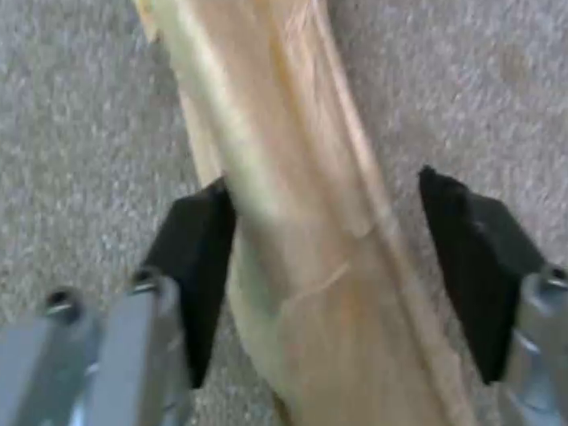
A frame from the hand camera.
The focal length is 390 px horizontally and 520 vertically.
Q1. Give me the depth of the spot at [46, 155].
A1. 0.152 meters.

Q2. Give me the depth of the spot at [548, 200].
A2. 0.145 meters.

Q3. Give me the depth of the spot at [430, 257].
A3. 0.140 meters.

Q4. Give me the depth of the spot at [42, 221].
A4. 0.152 meters.

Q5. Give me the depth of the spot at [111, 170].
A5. 0.151 meters.

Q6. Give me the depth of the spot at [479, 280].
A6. 0.093 meters.

